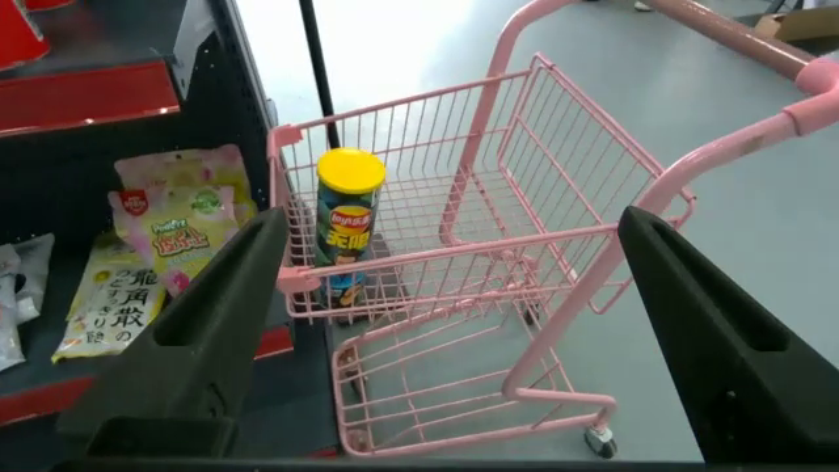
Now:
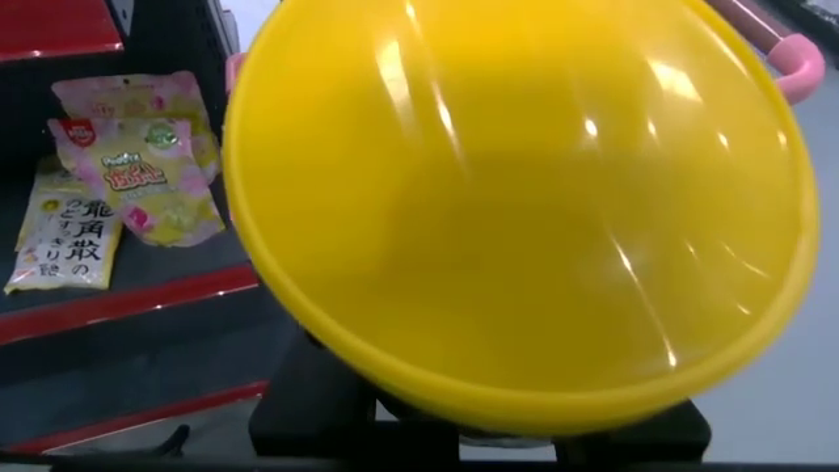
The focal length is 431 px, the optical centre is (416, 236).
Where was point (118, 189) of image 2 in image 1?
[164, 255]
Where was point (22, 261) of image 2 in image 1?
[72, 330]
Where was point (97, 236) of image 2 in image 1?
[142, 303]
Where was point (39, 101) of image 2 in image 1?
[102, 179]
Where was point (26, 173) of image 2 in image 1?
[84, 249]
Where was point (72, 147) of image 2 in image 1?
[127, 217]
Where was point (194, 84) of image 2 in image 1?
[239, 156]
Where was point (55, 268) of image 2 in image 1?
[101, 335]
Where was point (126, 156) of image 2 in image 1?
[174, 222]
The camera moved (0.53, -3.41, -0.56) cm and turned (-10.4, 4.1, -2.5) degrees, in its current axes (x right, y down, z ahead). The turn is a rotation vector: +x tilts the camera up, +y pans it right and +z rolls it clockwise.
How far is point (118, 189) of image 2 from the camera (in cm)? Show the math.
In image 1: (164, 255)
Lens distortion: small
Corrected for the turn = (164, 255) rotated by (10.4, -4.1, 2.5) degrees = (119, 163)
Parallax in y = 163 - 189 = -26 px
Pixels from centre = 163 - 236 = -73 px
Depth = (focal length * move down - pixels from centre * move ahead) / parallax = (431 * (-3.41) - (-73) * (-0.56)) / (-26) = (-1469.71 - 40.88) / (-26) = -1510.59 / (-26) = 58.1 cm
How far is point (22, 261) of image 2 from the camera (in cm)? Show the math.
In image 1: (72, 330)
Lens distortion: small
Corrected for the turn = (72, 330) rotated by (10.4, -4.1, 2.5) degrees = (24, 237)
Parallax in y = 237 - 261 = -24 px
Pixels from centre = 237 - 236 = 1 px
Depth = (focal length * move down - pixels from centre * move ahead) / parallax = (431 * (-3.41) - 1 * (-0.56)) / (-24) = (-1469.71 - (-0.56)) / (-24) = -1469.15 / (-24) = 61.2 cm
